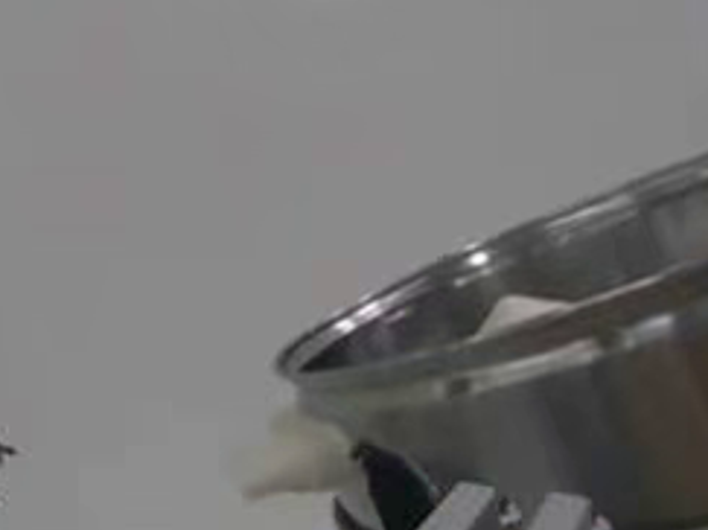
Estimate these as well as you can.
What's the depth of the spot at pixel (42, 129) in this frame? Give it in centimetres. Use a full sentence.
The estimated depth of the spot at pixel (42, 129) from the camera is 68 cm.

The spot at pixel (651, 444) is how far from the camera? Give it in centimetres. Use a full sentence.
The spot at pixel (651, 444) is at a depth of 30 cm.

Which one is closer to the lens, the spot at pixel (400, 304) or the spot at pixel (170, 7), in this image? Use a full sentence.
Of the two, the spot at pixel (400, 304) and the spot at pixel (170, 7), the one nearest the camera is the spot at pixel (400, 304).

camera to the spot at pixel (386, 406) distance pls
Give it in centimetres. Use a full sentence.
The depth of the spot at pixel (386, 406) is 34 cm.

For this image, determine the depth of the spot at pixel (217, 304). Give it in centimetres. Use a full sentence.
Looking through the camera, the spot at pixel (217, 304) is about 73 cm away.

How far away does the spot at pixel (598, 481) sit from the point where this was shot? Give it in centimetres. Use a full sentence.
The depth at the spot at pixel (598, 481) is 31 cm.

